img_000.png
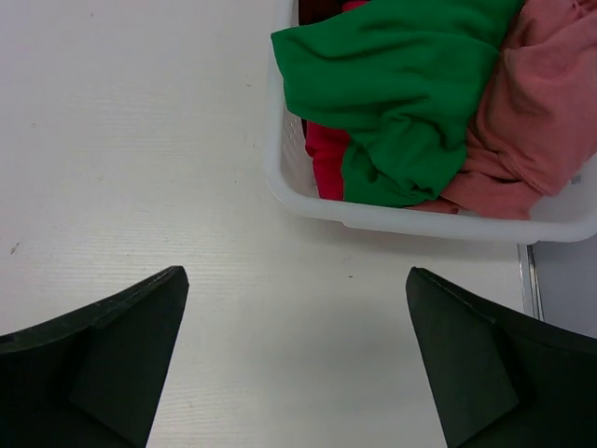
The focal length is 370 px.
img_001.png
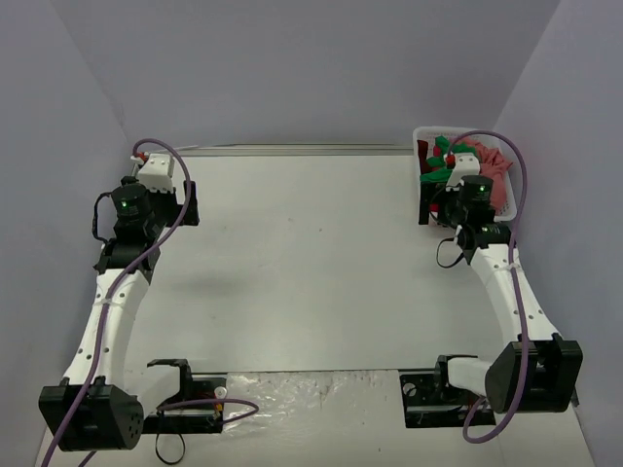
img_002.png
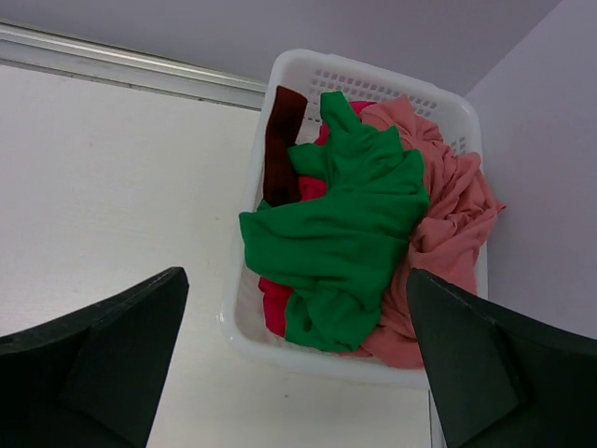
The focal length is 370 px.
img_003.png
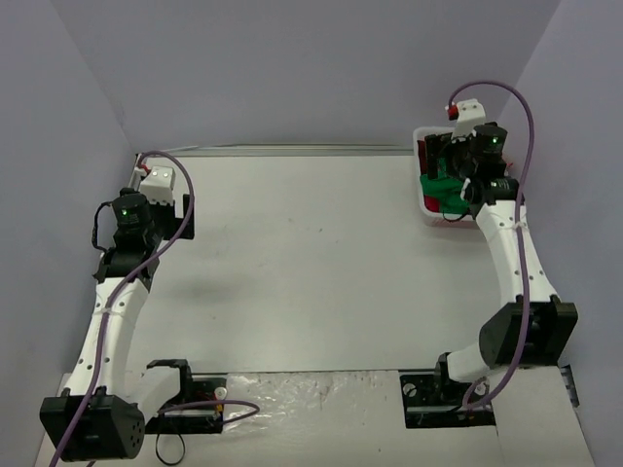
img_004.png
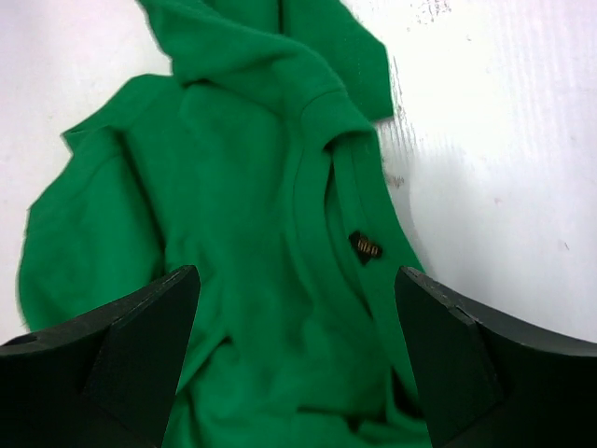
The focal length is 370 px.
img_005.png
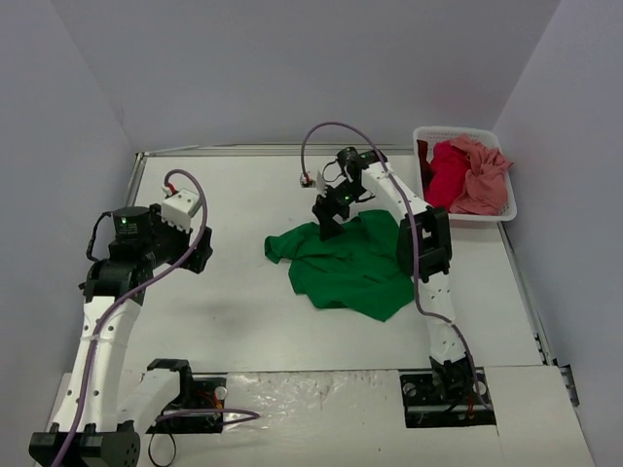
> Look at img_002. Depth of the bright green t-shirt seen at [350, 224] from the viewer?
Looking through the camera, the bright green t-shirt seen at [350, 224] is about 0.317 m away.
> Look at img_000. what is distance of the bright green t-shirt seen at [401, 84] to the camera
The depth of the bright green t-shirt seen at [401, 84] is 0.235 m.
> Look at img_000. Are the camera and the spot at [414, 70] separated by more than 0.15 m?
yes
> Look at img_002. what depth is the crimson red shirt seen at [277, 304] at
The crimson red shirt seen at [277, 304] appears at a camera distance of 0.378 m.
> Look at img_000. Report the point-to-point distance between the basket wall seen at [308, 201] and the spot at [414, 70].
Straight-line distance, the basket wall seen at [308, 201] to the spot at [414, 70]: 0.109 m.
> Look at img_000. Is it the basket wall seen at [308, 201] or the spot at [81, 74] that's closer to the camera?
Measured from the camera, the closer of the basket wall seen at [308, 201] and the spot at [81, 74] is the basket wall seen at [308, 201].
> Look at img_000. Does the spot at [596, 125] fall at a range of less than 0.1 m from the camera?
no
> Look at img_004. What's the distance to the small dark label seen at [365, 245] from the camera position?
Measured from the camera, the small dark label seen at [365, 245] is 0.190 m away.
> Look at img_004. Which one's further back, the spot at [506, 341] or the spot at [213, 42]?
Given the spot at [506, 341] and the spot at [213, 42], the farther one from the lens is the spot at [213, 42].
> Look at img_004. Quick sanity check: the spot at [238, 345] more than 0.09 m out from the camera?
yes
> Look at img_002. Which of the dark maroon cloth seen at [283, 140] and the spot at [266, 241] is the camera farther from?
Comparing the dark maroon cloth seen at [283, 140] with the spot at [266, 241], the object at greater depth is the dark maroon cloth seen at [283, 140].
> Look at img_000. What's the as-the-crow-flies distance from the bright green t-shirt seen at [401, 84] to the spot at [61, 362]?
The 3D distance between the bright green t-shirt seen at [401, 84] and the spot at [61, 362] comes to 0.231 m.
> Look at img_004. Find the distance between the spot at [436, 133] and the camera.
The depth at the spot at [436, 133] is 0.190 m.
